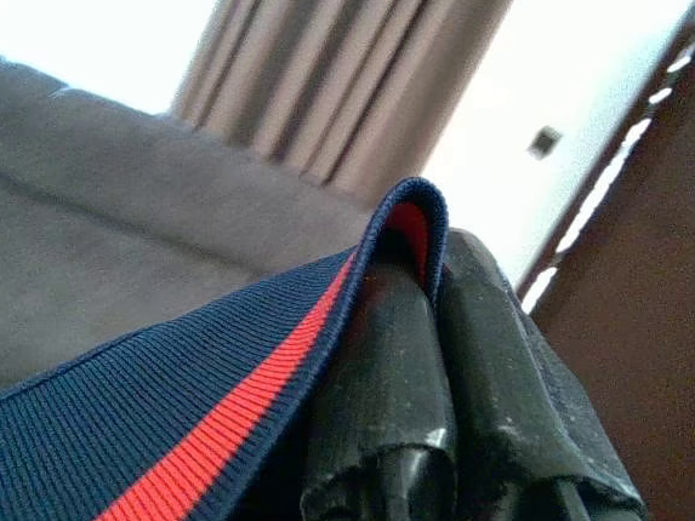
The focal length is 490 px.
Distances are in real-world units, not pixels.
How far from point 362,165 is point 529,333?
1.082 m

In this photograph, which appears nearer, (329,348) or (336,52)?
(329,348)

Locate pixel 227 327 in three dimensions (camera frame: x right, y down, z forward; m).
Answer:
(-0.023, 0.013, 0.093)

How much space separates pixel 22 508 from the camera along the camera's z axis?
0.076m

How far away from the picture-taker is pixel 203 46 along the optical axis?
99.1 cm

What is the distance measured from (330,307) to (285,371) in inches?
0.46

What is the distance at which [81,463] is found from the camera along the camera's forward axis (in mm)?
80

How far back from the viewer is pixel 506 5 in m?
1.082

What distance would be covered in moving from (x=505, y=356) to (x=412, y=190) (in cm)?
2.9

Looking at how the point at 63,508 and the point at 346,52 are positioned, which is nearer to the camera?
the point at 63,508

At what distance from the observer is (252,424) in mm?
63

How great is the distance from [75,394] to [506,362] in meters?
0.079

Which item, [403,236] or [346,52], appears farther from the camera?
[346,52]

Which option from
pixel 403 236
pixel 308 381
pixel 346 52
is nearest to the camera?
pixel 308 381

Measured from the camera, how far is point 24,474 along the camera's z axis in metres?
0.081

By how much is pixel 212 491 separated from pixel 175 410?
2.4 centimetres

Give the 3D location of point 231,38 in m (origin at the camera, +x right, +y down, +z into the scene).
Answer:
(-0.240, -0.457, 0.998)

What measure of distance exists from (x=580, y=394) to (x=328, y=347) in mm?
32

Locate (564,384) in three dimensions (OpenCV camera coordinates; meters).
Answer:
(0.027, 0.015, 0.061)

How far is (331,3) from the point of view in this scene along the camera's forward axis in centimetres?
100.1

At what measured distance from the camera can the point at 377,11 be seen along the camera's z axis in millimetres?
1028

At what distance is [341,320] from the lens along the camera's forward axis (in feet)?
0.220

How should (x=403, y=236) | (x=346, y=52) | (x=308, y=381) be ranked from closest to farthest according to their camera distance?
(x=308, y=381)
(x=403, y=236)
(x=346, y=52)
